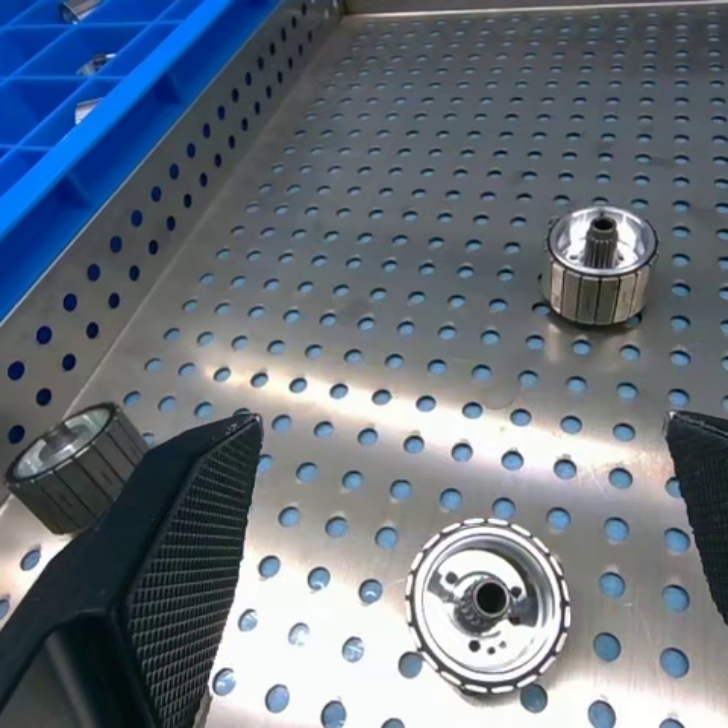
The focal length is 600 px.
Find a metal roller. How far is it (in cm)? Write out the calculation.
Position in the image: (601, 246)
Opposite edges: (549, 261), (649, 269)
Apparent size = √((649 − 549)² + (269 − 261)²) = 100 px
Physical size ≈ 3.4 cm
Depth = focal length × physical size / apparent size = 600 × 3.4 / 100 = 20.4 cm
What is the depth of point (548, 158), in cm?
29.9
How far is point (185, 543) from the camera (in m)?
0.070
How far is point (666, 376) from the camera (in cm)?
21.1
